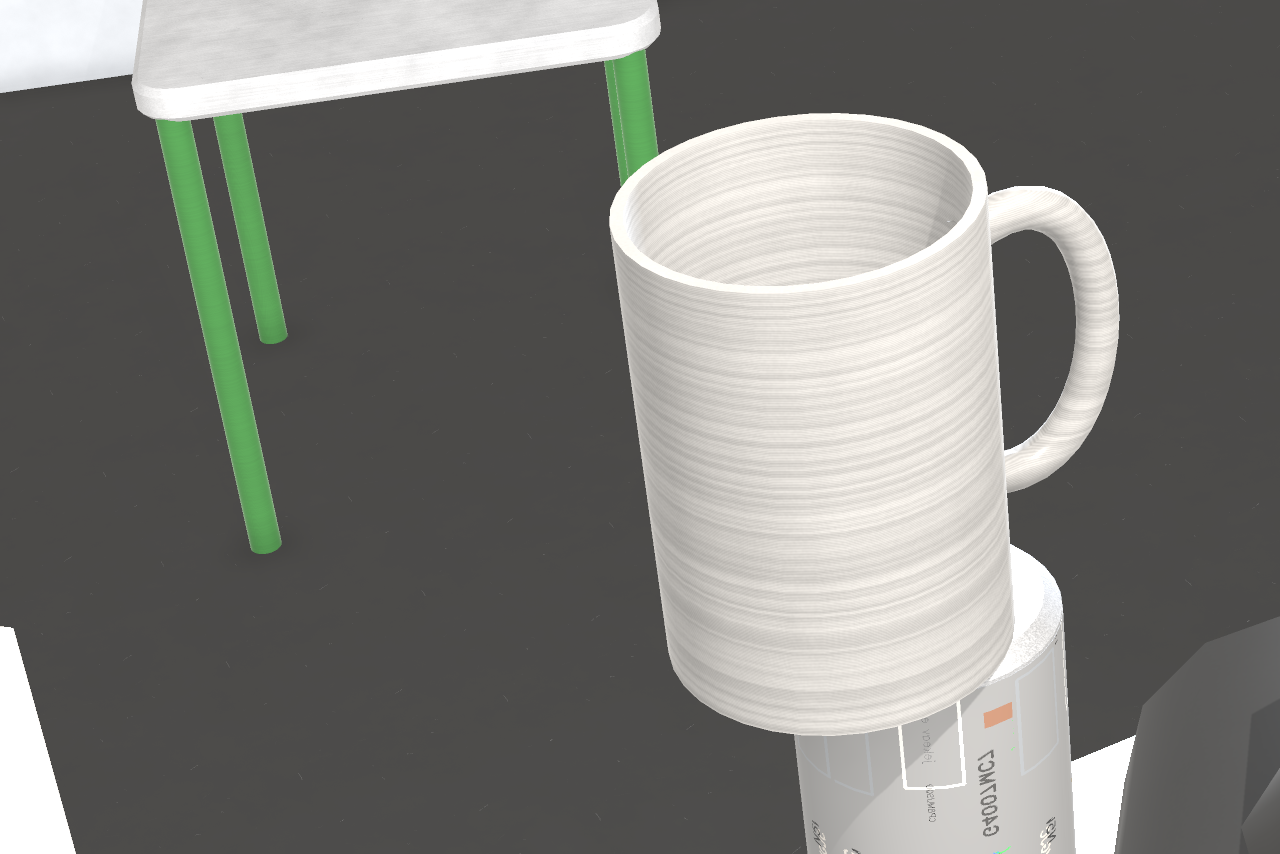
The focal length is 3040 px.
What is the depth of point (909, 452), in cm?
63.9
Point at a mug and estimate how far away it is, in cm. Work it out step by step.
Location: (837, 411)
Endpoints: (843, 113), (927, 716)
Apparent size = √((927 − 843)² + (716 − 113)²) = 609 px
Physical size ≈ 13.5 cm
Distance = focal length × physical size / apparent size = 3040 × 13.5 / 609 = 67.4 cm
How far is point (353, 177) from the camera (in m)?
3.34
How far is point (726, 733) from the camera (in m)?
2.42
